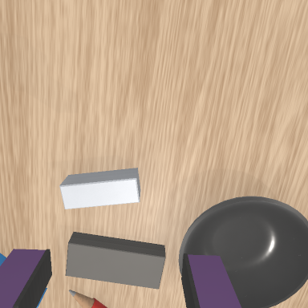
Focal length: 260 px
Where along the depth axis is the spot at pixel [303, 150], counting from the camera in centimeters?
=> 22.6 cm
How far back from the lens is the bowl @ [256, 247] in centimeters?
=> 24.8 cm
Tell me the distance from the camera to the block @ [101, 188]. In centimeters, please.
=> 20.5 cm
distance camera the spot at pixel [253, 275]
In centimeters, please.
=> 25.3 cm
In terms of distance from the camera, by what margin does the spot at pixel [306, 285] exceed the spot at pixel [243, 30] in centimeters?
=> 6.9 cm
